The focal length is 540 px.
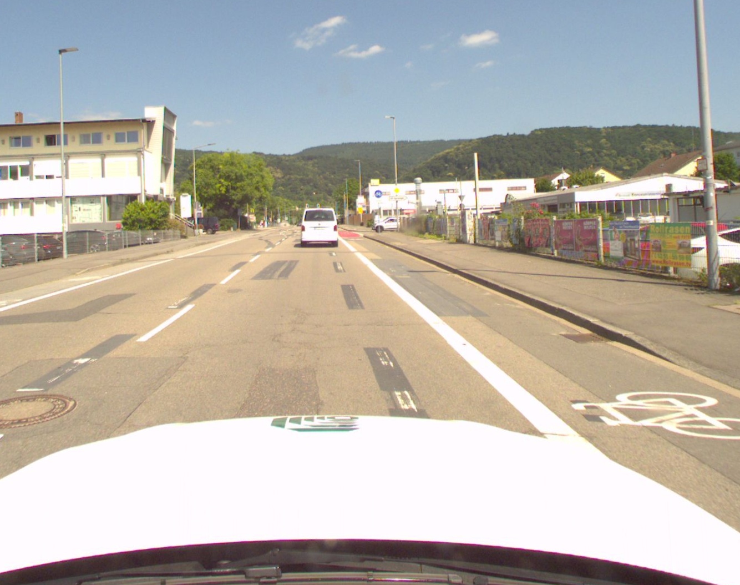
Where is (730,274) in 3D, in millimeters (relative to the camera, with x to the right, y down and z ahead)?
(5758, -367, 9557)

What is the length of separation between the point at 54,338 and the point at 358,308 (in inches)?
181

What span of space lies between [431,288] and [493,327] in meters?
3.93

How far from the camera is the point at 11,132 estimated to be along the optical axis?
153 feet

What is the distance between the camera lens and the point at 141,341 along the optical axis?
6.65 metres

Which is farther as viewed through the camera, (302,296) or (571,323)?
(302,296)

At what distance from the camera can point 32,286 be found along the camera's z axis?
14606 mm

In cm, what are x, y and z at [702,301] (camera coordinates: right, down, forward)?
(481, 7, 868)

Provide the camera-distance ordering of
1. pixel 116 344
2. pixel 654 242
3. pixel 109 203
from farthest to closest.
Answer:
pixel 109 203 > pixel 654 242 > pixel 116 344

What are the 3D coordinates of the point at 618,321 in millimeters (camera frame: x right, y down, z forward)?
(3221, 329, 7731)

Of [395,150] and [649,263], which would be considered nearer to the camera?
[649,263]

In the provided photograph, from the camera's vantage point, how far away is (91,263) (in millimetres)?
20414

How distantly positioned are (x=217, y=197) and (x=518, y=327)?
240ft

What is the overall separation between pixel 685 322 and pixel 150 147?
170 feet

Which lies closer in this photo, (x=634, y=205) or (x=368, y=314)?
(x=368, y=314)

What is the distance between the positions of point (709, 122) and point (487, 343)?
5917 millimetres

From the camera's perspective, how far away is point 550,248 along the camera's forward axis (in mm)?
16777

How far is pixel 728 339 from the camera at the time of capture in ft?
22.0

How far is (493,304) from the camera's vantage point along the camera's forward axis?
32.2 feet

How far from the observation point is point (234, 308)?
30.1 feet

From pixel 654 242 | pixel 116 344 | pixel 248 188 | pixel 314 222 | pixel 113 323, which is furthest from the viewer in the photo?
pixel 248 188

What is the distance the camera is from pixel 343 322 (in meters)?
8.13

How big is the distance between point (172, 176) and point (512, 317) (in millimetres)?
53549
